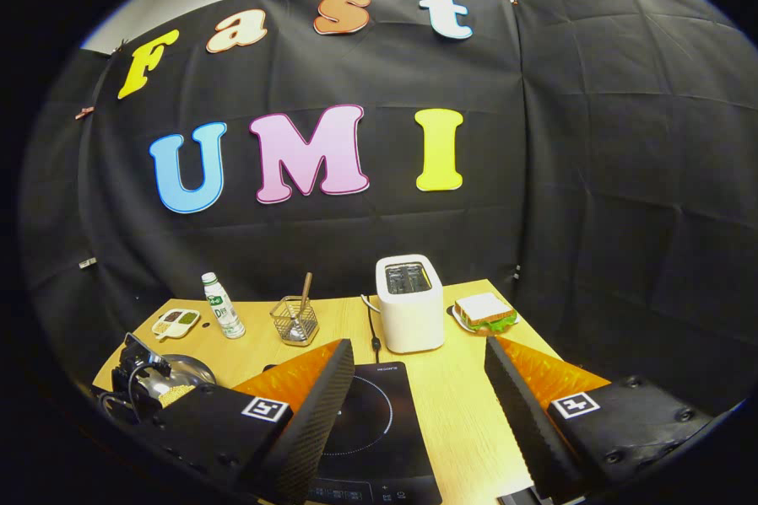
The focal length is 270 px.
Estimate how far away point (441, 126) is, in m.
0.856
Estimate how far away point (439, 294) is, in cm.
47.3
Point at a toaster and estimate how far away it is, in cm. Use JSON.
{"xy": [406, 277], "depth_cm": 54.7}
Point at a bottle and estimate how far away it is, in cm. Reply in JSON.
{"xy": [230, 324], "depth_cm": 51.5}
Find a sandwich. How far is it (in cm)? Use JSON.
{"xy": [485, 314], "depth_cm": 53.5}
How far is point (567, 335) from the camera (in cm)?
82.2
